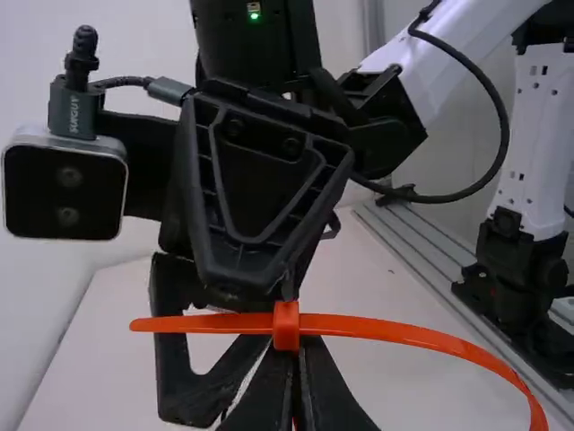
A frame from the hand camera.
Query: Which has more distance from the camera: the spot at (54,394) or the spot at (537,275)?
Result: spot at (54,394)
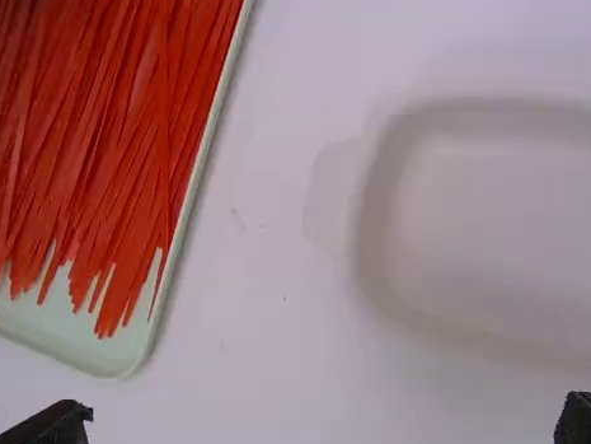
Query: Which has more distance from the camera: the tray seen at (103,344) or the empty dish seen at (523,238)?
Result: tray
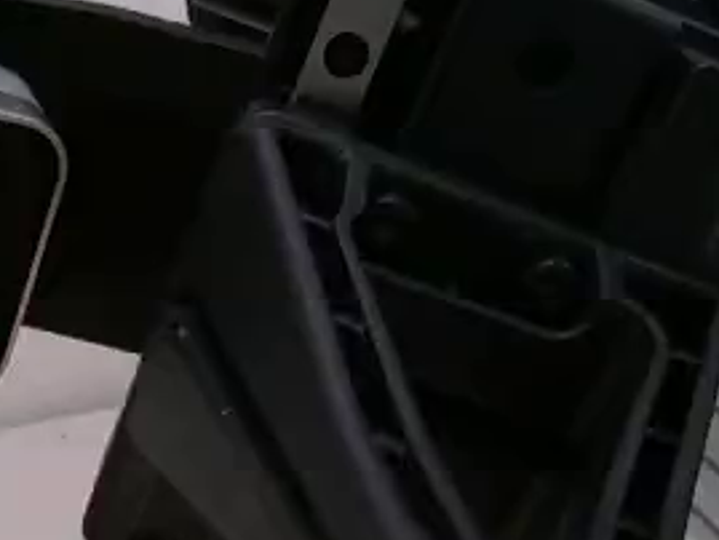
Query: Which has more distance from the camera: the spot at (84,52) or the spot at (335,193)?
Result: spot at (84,52)
